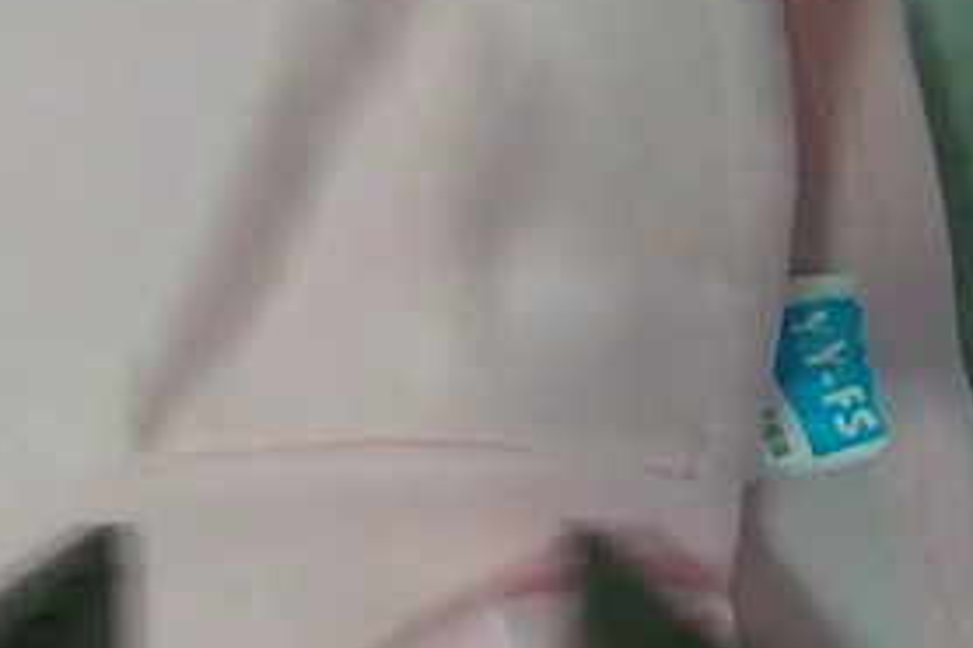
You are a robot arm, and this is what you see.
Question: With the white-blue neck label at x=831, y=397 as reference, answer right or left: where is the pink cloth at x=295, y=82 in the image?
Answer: left

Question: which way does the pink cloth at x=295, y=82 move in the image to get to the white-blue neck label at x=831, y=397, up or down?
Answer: down

